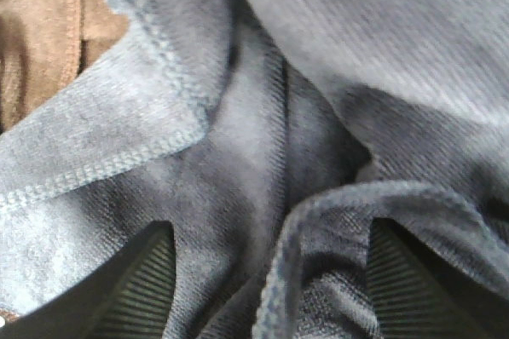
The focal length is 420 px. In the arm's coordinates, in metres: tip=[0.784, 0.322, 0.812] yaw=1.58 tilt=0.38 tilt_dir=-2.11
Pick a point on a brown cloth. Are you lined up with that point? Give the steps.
Brown cloth: at (58, 24)
Spot straight below the gripper: (292, 219)
Offset right in the image: about -0.086 m
Offset up in the image: about 0.066 m
Image right, in the arm's axes = (cos(yaw), sin(yaw)) = (cos(1.58), sin(1.58)) = (-0.009, 1.000)
Image up, in the arm's axes = (-sin(yaw), cos(yaw)) = (-1.000, -0.009)
Move = offset right * image right + offset up * image up = -0.086 * (-0.009, 1.000) + 0.066 * (-1.000, -0.009) = (-0.065, -0.087) m
New position = tip + move = (0.784, 0.322) + (-0.065, -0.087) = (0.719, 0.235) m
Distance to move = sqrt((-0.065)^2 + (-0.087)^2) = 0.109 m
Lined up (within 0.02 m)? 0.109 >= 0.02, so no
